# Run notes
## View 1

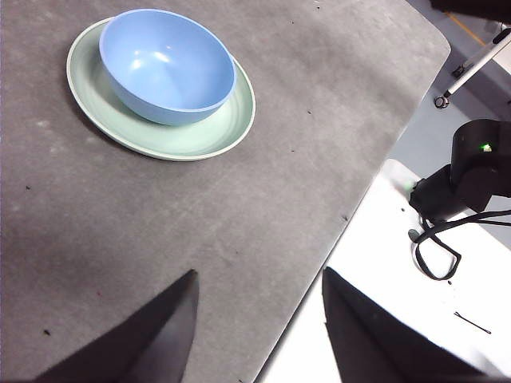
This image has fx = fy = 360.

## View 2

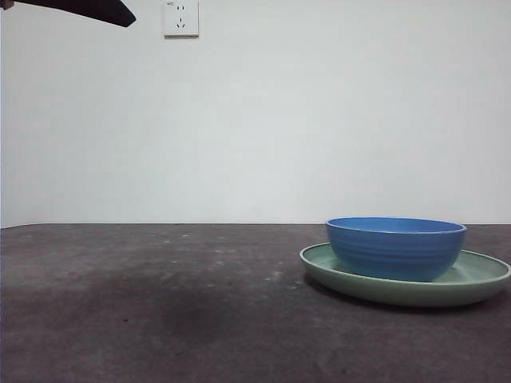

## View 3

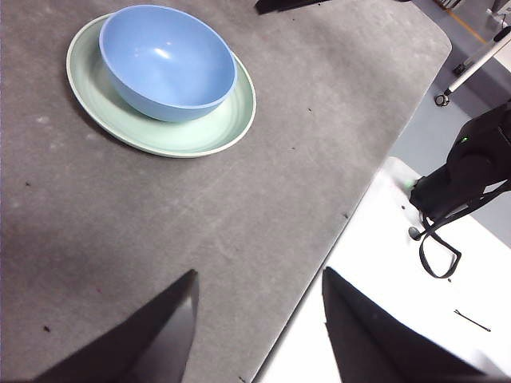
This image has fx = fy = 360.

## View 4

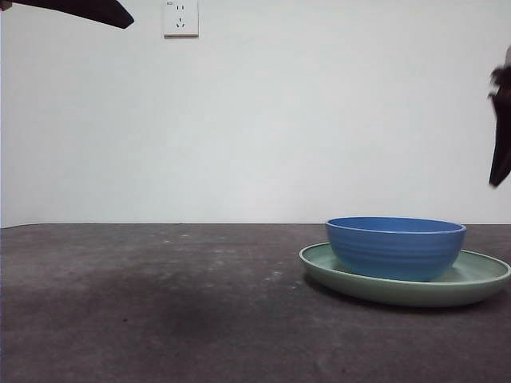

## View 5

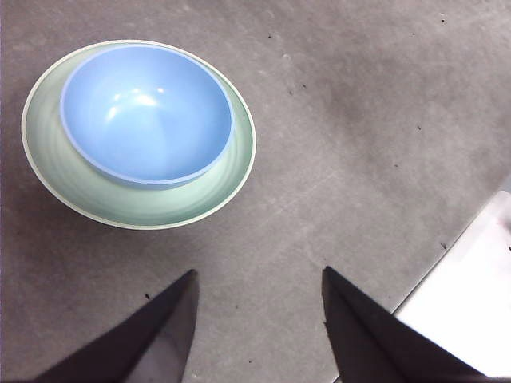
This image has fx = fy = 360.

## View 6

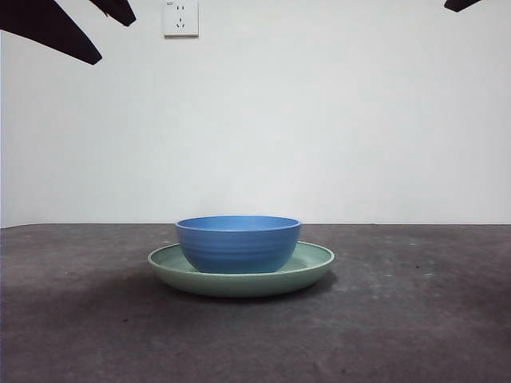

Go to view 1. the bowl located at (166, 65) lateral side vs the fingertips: Left.
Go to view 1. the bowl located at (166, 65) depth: 0.421 m.
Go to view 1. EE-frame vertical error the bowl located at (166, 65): 0.061 m up.
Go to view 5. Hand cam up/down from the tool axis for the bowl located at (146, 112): Up.
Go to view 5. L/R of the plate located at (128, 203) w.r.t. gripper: Left.
